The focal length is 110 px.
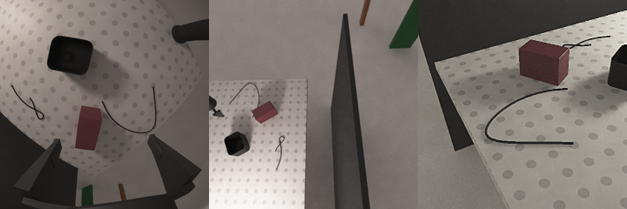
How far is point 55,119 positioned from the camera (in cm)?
45.1

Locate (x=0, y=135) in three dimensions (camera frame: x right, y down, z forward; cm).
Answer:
(-67.1, 20.5, 48.1)

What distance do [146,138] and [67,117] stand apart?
1.338ft

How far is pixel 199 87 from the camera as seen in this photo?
1.301 metres

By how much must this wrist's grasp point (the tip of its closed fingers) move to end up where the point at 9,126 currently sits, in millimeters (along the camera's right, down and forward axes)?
(-687, 123, 487)

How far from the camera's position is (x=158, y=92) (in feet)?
1.512

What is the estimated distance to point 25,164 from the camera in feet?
1.659

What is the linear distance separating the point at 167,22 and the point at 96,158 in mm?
763

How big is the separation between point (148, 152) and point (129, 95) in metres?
1.533

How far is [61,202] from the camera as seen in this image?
475 millimetres

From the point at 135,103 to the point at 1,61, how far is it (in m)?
0.639

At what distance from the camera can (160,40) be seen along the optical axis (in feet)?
1.245

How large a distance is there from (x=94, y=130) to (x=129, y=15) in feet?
1.512

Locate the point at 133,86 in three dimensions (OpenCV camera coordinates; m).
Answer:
(0.118, -0.071, 0.439)

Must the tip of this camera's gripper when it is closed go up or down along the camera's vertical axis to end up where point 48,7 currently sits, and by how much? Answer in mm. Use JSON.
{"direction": "up", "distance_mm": 423}

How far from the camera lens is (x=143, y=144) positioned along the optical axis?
151.1cm

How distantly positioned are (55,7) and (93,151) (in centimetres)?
67.7

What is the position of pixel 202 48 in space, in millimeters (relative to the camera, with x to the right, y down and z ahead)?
(1502, -839, 1087)

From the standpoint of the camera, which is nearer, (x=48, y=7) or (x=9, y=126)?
(x=48, y=7)

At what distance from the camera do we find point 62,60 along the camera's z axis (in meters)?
0.368

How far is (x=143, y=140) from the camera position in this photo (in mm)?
548
